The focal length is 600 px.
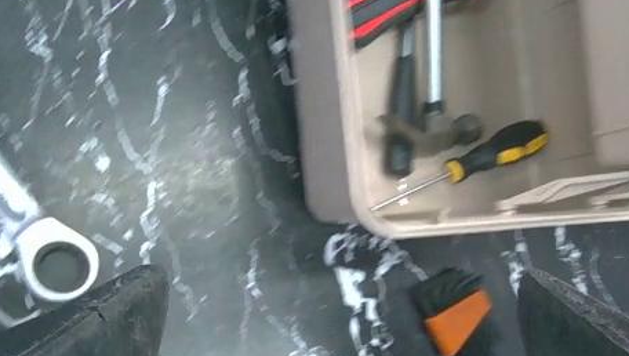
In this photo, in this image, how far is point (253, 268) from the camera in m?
0.363

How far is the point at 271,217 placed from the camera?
0.371 meters

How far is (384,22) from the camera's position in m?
0.387

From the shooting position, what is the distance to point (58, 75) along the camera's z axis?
13.39 inches

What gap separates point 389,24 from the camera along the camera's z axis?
1.274ft

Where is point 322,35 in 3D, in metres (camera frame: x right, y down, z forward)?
(0.004, -0.073, 0.311)

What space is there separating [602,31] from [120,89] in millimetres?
266

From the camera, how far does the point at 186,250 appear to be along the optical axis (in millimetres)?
350

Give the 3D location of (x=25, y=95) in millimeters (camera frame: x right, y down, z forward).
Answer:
(-155, -44, 333)

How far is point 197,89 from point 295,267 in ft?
0.405

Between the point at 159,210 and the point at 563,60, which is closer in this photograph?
the point at 159,210

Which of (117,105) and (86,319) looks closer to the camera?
(86,319)

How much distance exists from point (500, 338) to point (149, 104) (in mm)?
285

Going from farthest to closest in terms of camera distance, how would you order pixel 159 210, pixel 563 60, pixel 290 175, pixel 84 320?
pixel 563 60 → pixel 290 175 → pixel 159 210 → pixel 84 320

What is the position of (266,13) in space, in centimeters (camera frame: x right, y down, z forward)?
(-3.0, -10.5, 39.0)

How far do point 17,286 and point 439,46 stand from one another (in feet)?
0.937

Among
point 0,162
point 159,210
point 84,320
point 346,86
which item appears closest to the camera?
point 84,320

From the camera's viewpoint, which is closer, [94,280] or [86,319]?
[86,319]

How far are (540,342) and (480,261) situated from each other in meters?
0.302

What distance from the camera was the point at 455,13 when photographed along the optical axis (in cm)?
43.4

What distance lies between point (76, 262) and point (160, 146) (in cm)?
8.0

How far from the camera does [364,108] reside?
40.1cm

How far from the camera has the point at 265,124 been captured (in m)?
0.379
